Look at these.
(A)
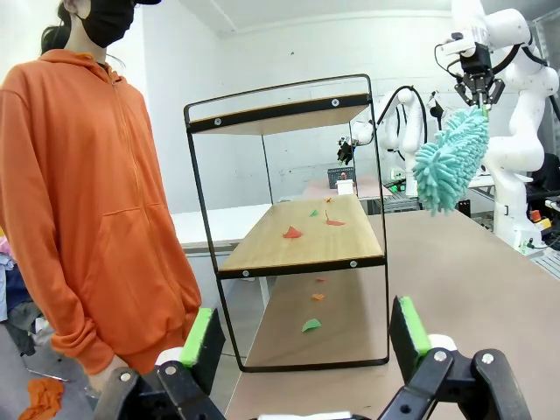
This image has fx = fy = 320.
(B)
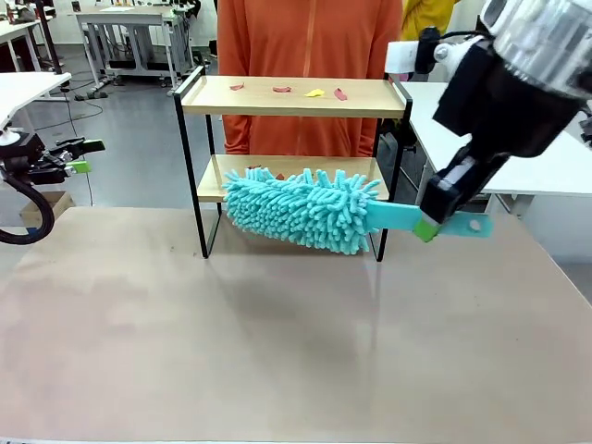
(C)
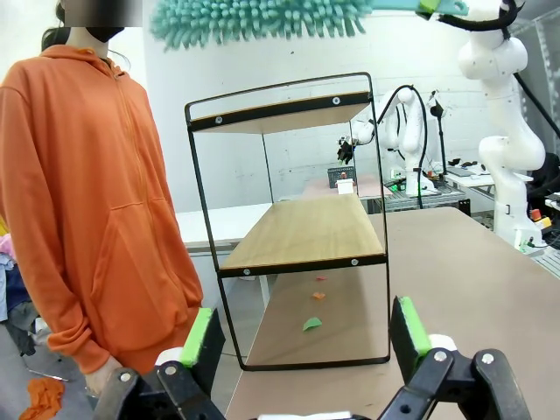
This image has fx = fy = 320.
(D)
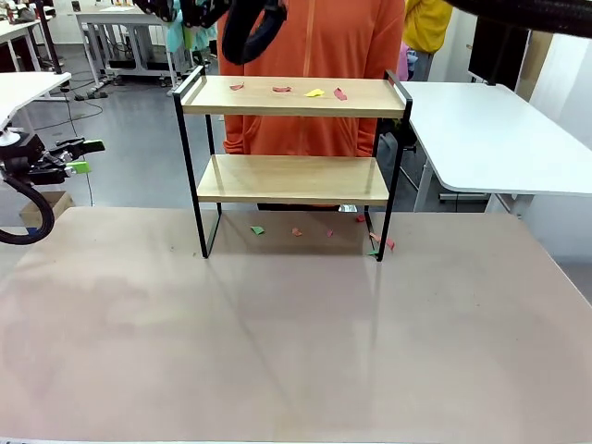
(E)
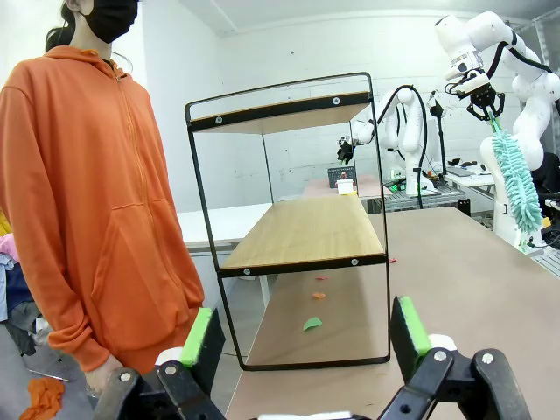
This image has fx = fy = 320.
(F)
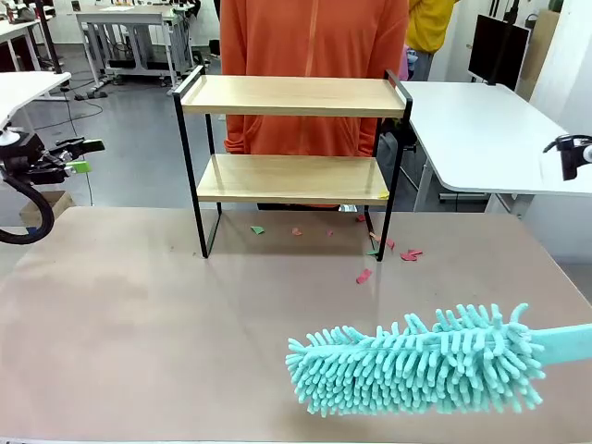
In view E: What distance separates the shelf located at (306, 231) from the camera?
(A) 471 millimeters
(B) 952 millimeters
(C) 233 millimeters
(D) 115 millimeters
A

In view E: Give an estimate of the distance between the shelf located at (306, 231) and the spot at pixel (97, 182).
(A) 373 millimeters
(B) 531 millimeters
A

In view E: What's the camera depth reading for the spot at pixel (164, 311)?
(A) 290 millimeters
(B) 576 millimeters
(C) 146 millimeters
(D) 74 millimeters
B

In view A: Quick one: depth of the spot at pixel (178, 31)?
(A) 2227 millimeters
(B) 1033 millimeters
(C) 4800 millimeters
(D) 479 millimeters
A

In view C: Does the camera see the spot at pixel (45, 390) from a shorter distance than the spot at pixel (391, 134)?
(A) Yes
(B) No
A

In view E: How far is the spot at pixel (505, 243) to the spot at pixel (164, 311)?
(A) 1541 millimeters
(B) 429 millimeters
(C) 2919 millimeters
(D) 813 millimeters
D

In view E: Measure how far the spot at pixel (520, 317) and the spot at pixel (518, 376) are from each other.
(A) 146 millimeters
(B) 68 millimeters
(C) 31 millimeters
A

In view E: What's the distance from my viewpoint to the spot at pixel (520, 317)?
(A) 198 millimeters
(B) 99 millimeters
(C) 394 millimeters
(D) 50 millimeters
C

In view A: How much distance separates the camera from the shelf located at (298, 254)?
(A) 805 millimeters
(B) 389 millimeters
B

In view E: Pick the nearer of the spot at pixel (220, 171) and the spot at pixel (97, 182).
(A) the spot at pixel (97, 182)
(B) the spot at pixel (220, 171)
A

